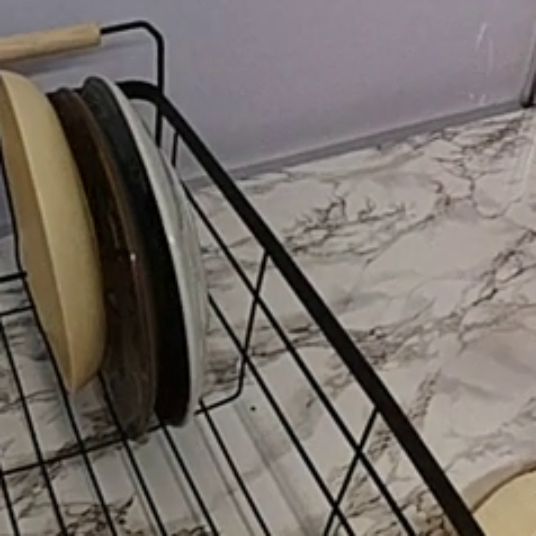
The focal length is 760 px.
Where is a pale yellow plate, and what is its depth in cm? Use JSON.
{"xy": [57, 246], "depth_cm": 36.8}
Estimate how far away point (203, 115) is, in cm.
69.3
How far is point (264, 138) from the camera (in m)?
0.737
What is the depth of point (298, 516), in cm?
42.7
